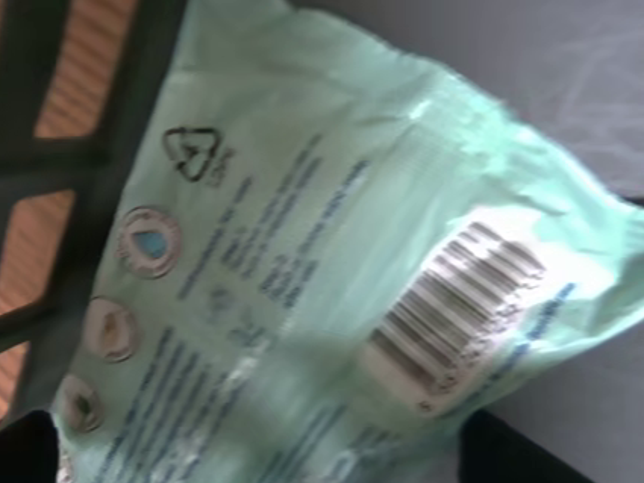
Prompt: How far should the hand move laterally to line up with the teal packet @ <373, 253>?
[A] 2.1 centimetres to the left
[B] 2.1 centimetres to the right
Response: [B] 2.1 centimetres to the right

